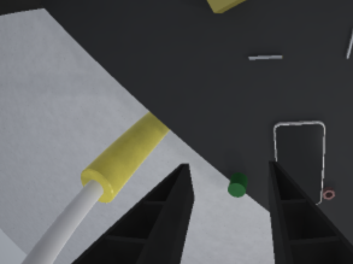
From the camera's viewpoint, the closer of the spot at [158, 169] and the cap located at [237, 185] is the cap located at [237, 185].
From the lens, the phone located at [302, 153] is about 33.9 cm away.
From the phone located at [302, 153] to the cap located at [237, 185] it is 11.2 cm.
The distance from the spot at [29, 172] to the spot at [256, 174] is 218.4 cm.
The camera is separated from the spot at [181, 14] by 32.8 cm.
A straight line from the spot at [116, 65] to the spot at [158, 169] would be 103.3 cm long.
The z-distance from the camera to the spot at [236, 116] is 36.3 cm.
